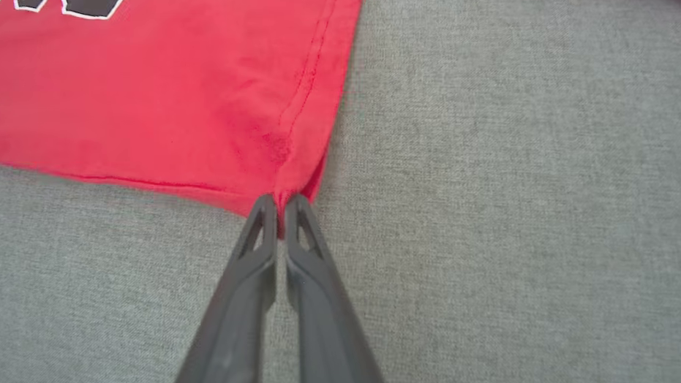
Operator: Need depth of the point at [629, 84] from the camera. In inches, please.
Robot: 6.1 in, roughly.
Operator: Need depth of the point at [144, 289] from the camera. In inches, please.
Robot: 5.5 in, roughly.
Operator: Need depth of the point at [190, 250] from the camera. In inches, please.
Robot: 5.5 in, roughly.
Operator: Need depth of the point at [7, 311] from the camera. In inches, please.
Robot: 5.6 in, roughly.
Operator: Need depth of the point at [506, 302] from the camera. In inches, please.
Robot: 5.2 in, roughly.
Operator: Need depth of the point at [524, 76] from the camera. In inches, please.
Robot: 6.2 in, roughly.
